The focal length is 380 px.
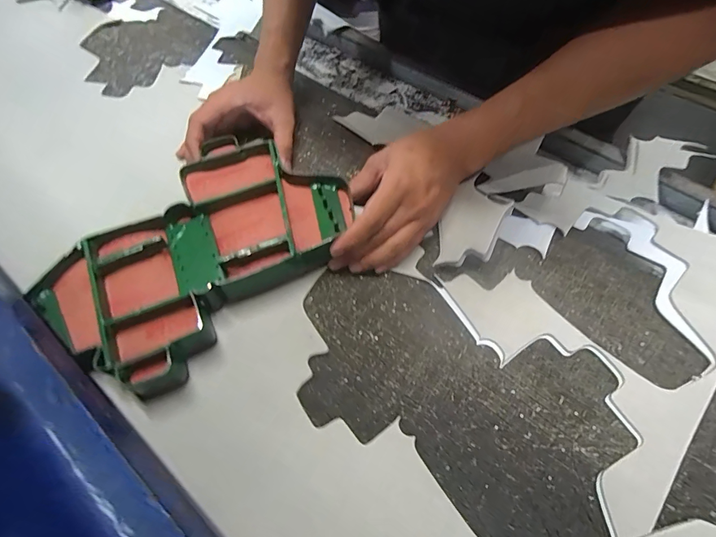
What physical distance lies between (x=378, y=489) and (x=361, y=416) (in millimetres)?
51

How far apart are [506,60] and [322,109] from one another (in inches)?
8.30

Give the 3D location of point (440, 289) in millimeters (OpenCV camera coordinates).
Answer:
(73, 20, 343)

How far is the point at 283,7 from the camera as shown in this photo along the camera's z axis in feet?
1.34

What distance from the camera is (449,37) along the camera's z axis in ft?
1.31

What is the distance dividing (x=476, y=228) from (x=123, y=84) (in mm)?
493

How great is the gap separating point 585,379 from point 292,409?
0.23 metres

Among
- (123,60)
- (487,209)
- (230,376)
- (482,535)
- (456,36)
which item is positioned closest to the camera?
(482,535)

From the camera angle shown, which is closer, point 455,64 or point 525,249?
point 525,249

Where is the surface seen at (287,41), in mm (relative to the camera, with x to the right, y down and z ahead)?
(-78, -250, 423)

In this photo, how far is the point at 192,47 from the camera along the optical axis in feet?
1.78

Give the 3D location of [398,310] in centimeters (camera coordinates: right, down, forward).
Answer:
(3.6, 3.7, 33.7)

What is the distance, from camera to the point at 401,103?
51.3 cm

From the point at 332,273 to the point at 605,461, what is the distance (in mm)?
255

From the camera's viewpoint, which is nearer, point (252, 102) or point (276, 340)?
point (276, 340)

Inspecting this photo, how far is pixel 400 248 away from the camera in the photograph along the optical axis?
0.34 metres

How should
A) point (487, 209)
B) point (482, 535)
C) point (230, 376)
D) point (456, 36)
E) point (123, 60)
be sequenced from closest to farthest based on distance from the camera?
1. point (482, 535)
2. point (230, 376)
3. point (487, 209)
4. point (456, 36)
5. point (123, 60)

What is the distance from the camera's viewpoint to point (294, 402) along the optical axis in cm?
29.7

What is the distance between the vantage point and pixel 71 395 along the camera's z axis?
18.1 cm

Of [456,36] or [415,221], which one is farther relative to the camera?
[456,36]

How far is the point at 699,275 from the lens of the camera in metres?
0.35

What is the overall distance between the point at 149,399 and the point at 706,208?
21.29 inches

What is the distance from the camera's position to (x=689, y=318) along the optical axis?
32.9 cm
